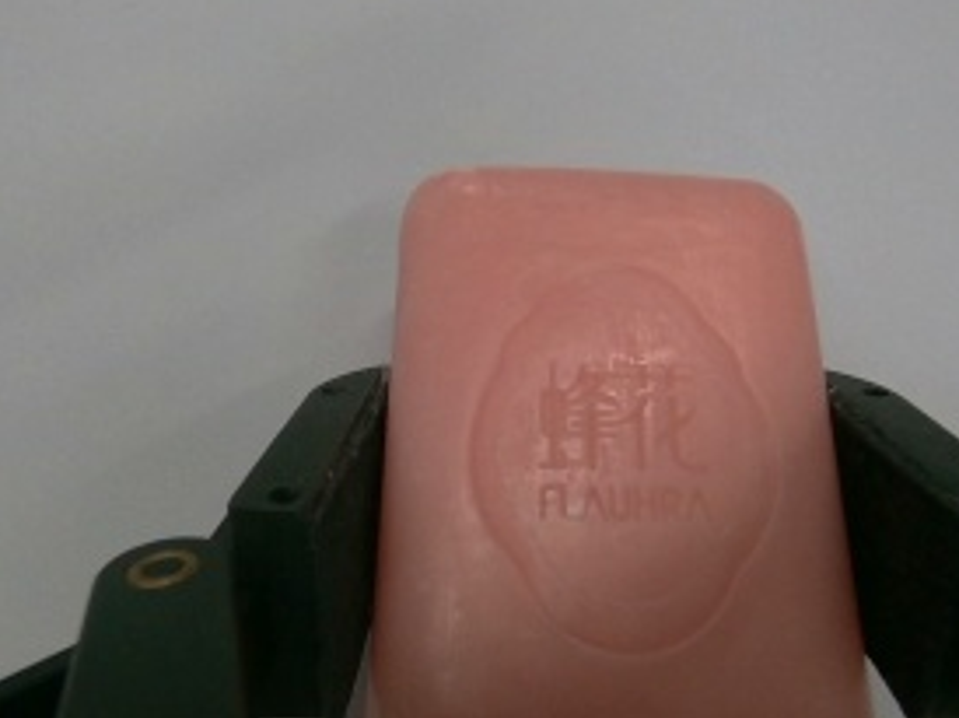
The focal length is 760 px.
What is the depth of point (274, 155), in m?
0.128
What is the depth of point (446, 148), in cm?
13.0
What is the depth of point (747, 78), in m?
0.139
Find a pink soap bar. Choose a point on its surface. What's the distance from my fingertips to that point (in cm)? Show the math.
Where the fingertips would meet: at (579, 432), depth ≈ 11.4 cm
Pink soap bar: at (621, 656), depth ≈ 7.0 cm
Forward = object depth − fingertip depth = 7.0 − 11.4 = -4.4 cm
Right of the fingertips ≈ 0.0 cm
Down from the fingertips ≈ 1.8 cm
Distance = √(forward² + right² + down²) = √((-4.4)² + 0.0² + 1.8²) = 4.8 cm
